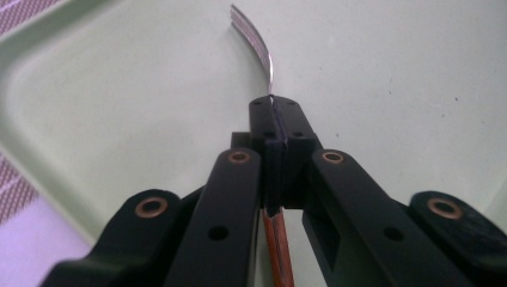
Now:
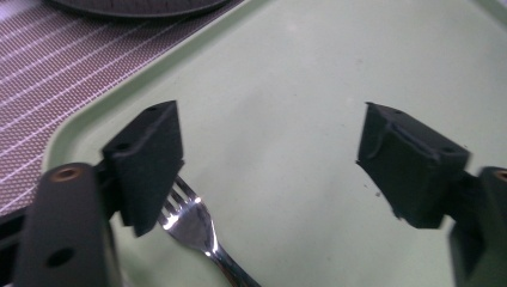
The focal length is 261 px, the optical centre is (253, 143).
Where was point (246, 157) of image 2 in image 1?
[206, 95]
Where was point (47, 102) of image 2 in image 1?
out of view
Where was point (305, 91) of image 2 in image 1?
[279, 25]
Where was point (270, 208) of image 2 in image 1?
hidden
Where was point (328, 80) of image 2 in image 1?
[307, 14]
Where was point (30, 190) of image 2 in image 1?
out of view
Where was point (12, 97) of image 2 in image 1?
out of view
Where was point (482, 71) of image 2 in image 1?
[493, 12]
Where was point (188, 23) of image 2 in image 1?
out of view
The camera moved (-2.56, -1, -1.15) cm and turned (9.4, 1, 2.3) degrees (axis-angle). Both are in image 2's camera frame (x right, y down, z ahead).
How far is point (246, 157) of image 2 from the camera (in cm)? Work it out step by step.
In image 1: (206, 95)
Lens distortion: small
With the camera's turn undone = (206, 95) rotated by (-9.4, -1, -2.3) degrees = (201, 140)
Parallax in x = 201 - 246 = -45 px
Pixels from centre = 201 - 253 = -52 px
Depth = (focal length × move right - pixels from centre × move ahead) / parallax = (261 × (-2.56) - (-52) × (-1.15)) / (-45) = (-668.16 - 59.8) / (-45) = -727.96 / (-45) = 16.2 cm
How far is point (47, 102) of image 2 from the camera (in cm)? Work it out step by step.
In image 1: out of view, so can't triangulate
Estimated depth ≈ 14.8 cm
